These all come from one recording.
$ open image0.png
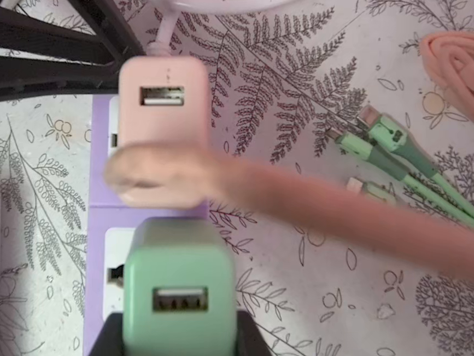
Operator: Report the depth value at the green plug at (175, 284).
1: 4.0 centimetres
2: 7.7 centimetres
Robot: 2: 7.7 centimetres
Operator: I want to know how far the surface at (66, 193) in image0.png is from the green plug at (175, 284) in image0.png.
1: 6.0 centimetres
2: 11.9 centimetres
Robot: 2: 11.9 centimetres
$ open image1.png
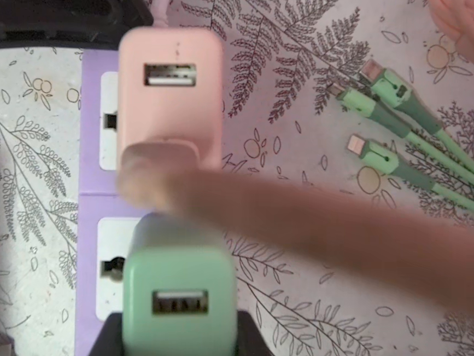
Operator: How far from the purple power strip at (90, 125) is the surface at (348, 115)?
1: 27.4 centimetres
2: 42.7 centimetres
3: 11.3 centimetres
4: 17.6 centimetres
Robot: 3: 11.3 centimetres
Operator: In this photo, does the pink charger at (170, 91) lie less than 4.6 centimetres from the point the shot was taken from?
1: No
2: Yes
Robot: 1: No
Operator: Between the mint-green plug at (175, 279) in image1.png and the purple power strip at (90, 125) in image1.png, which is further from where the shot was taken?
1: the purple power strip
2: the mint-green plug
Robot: 1: the purple power strip
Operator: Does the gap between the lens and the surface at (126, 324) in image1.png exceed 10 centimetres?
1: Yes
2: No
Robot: 2: No
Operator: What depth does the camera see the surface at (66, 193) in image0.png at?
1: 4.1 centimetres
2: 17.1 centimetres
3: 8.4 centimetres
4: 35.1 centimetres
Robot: 2: 17.1 centimetres
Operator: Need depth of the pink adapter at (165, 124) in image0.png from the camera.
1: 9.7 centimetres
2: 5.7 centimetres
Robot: 1: 9.7 centimetres
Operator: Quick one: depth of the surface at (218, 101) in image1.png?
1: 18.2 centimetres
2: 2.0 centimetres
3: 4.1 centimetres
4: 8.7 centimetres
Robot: 4: 8.7 centimetres
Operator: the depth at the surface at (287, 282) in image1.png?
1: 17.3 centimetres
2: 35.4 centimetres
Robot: 1: 17.3 centimetres
